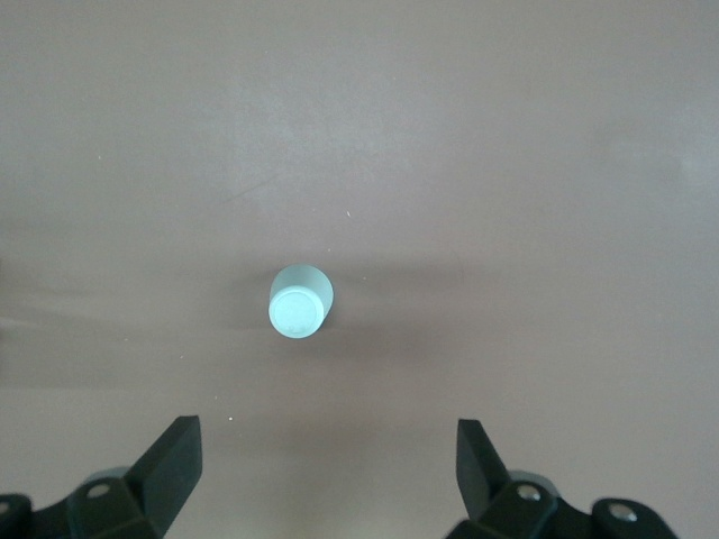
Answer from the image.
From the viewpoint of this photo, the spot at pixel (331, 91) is 48.7 cm away.
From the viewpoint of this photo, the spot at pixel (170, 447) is 12.7 cm away.
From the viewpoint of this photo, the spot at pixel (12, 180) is 48.2 cm away.
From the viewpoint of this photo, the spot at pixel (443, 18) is 48.1 cm away.
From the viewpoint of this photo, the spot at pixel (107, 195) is 49.1 cm away.
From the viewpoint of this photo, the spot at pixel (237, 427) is 55.0 cm away.
